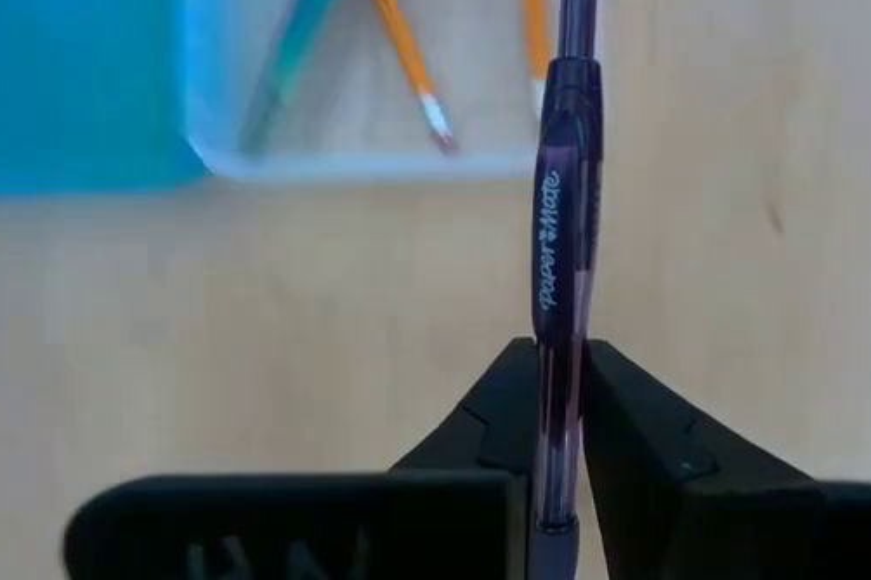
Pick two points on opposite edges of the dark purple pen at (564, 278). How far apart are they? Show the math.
Physical size ~ 1.0 cm
Endpoints: (533, 277), (592, 280)
Size in the image = sqrt((592 - 533)**2 + (280 - 277)**2) = 59 px
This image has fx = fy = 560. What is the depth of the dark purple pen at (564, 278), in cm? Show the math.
Distance = focal length * physical size / size in the image = 560 * 1.0 / 59 = 9.5 cm
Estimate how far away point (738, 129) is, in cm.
20.7
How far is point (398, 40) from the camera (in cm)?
20.5
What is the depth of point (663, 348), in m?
0.21
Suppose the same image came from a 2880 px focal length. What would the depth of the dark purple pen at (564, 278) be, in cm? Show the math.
Distance = focal length * physical size / size in the image = 2880 * 1.0 / 59 = 48.8 cm
